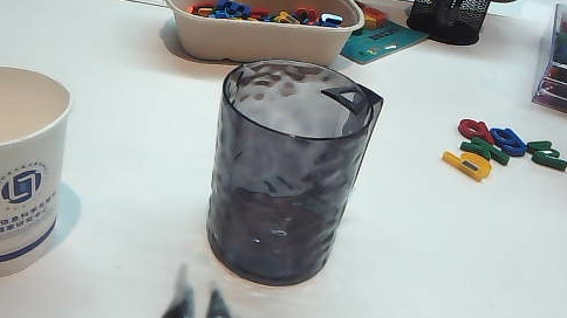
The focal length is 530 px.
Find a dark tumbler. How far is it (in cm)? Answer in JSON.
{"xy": [296, 122], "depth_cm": 31.2}
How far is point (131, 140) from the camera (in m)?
0.370
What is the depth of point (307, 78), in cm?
30.0
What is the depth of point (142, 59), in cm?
47.4
